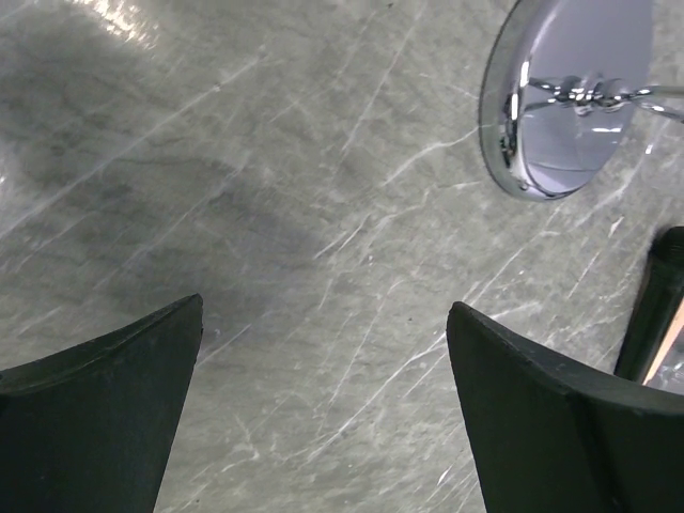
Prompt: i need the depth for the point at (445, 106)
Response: From the lens, the point at (445, 106) is about 23.6 centimetres away.

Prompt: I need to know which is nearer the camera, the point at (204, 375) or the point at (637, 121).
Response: Measured from the camera, the closer of the point at (204, 375) and the point at (637, 121) is the point at (204, 375).

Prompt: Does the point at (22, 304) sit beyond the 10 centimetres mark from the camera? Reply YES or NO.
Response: YES.

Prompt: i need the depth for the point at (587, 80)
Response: The scene depth at the point at (587, 80) is 25.4 centimetres.

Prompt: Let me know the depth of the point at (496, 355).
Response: In this image, the depth of the point at (496, 355) is roughly 10.1 centimetres.

